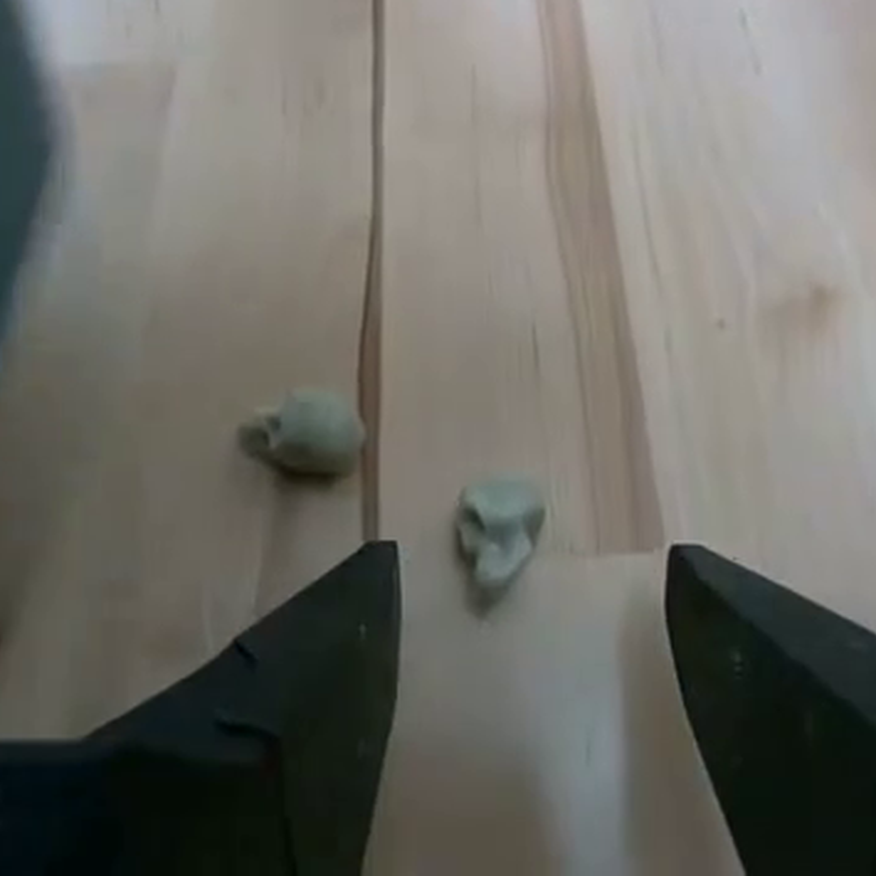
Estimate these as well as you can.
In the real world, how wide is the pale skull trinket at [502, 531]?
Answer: 12mm
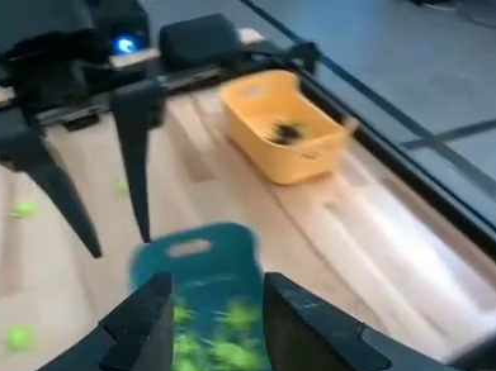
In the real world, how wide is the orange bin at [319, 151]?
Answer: 166mm
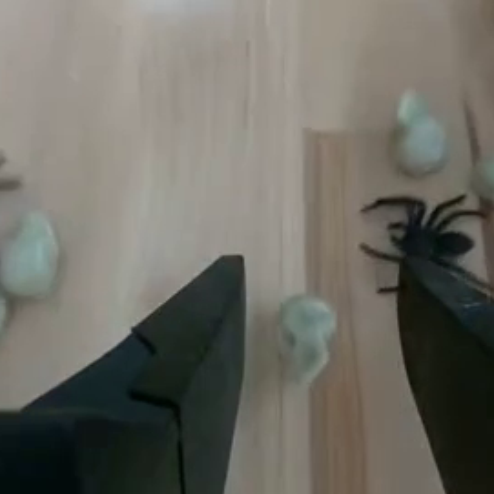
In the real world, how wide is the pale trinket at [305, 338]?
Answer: 11mm
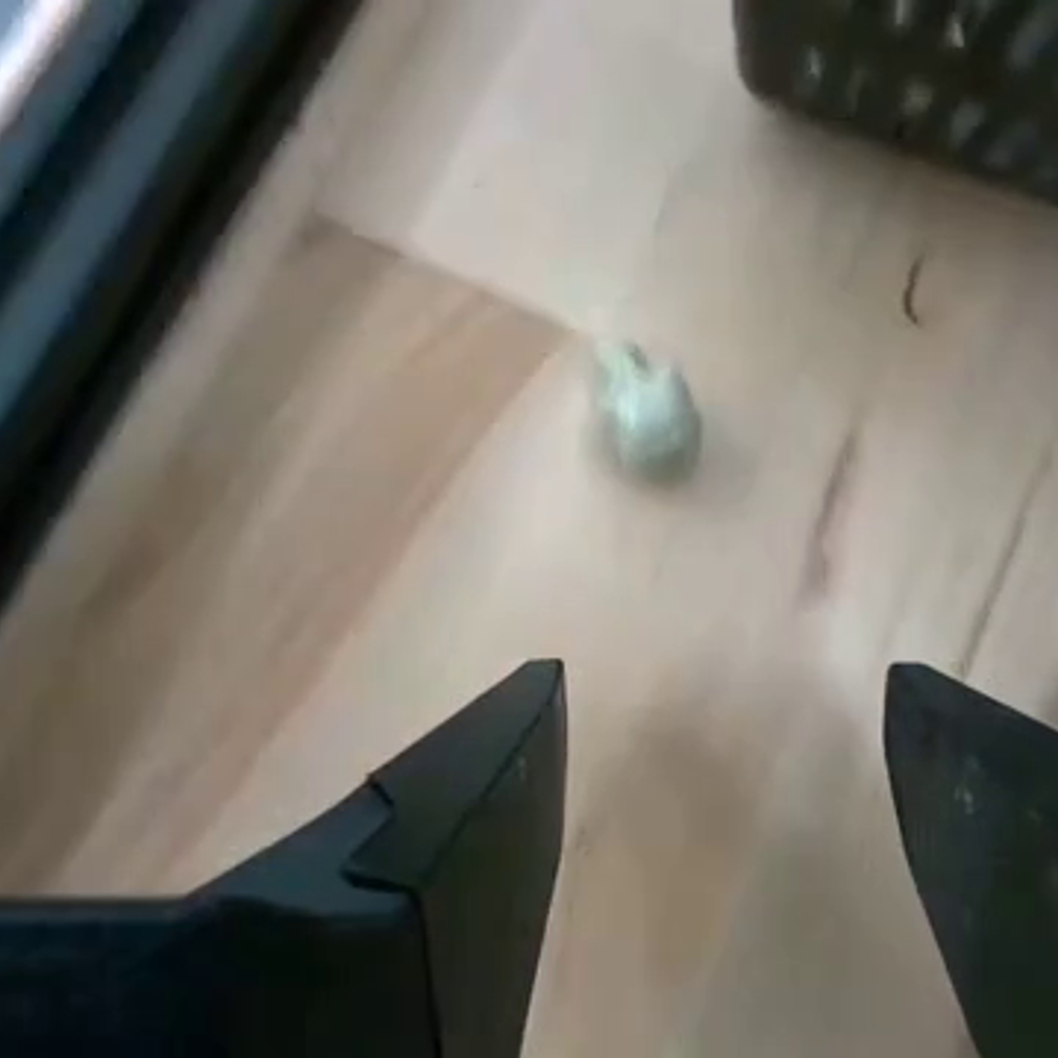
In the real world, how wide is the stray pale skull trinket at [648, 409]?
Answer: 14mm
